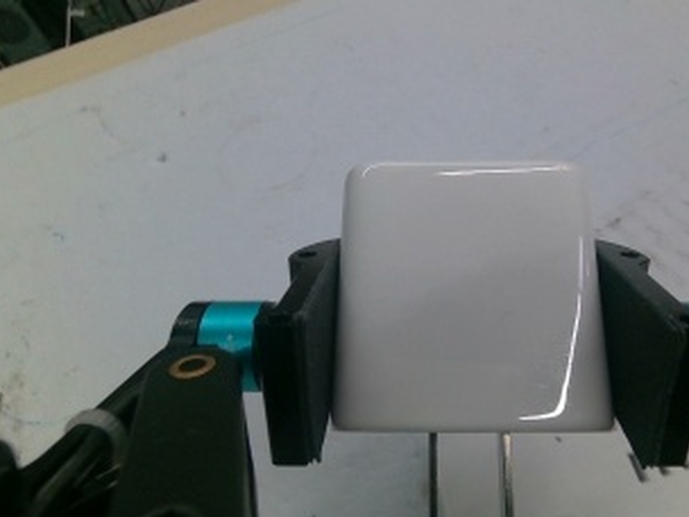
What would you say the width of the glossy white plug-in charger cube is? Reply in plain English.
The real-world width of the glossy white plug-in charger cube is close to 41 mm.

